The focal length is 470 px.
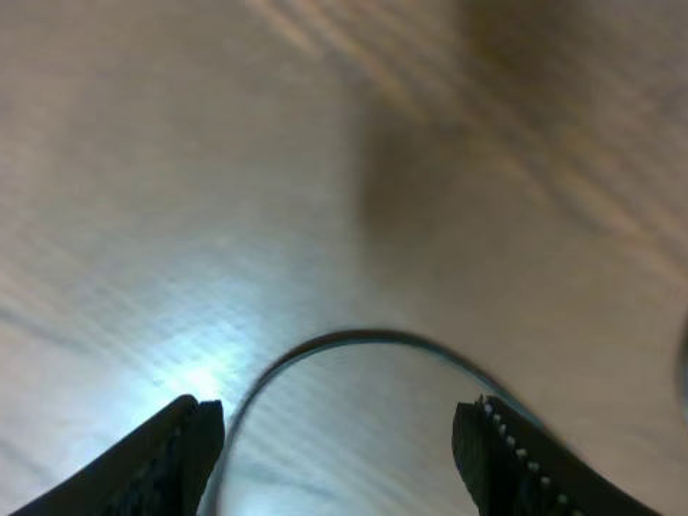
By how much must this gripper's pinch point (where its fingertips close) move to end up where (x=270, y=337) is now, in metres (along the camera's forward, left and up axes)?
(0.134, 0.035, -0.005)

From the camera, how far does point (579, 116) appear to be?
22.5cm

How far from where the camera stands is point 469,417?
3.42 inches

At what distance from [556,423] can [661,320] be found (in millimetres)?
74

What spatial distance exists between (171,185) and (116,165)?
0.090ft

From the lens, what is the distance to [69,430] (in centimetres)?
23.0

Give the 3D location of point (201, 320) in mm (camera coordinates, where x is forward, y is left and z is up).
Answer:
(227, 70, -31)

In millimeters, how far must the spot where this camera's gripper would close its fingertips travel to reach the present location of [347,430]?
149

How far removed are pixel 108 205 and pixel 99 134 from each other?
1.34 inches

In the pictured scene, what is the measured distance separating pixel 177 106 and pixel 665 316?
262mm

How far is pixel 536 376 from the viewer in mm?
235

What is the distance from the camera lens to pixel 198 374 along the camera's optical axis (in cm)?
22.9

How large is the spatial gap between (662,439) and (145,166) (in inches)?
11.59

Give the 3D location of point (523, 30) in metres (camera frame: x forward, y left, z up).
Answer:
(0.222, -0.086, 0.109)

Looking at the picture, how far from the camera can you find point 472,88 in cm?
22.3

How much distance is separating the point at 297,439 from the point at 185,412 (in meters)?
0.169

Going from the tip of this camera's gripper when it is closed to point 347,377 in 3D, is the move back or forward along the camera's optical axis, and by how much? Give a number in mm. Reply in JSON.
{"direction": "forward", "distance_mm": 137}

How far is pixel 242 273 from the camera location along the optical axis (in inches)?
8.90

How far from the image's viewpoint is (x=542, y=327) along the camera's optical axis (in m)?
0.233

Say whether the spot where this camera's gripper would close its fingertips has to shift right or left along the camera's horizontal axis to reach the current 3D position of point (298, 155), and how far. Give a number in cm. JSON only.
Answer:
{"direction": "left", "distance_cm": 2.0}

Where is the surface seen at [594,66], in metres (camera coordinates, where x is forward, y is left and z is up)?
(0.224, -0.121, 0.092)

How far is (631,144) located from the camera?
0.227 metres
